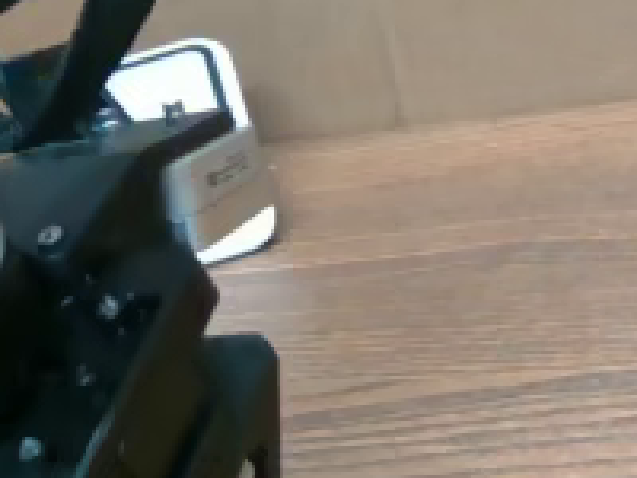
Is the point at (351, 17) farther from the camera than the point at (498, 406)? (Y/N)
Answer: Y
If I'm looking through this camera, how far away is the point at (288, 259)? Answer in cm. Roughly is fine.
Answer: Approx. 54 cm
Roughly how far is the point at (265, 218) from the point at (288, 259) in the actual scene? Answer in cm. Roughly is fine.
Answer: Approx. 3 cm
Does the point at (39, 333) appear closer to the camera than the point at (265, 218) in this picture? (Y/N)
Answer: Y
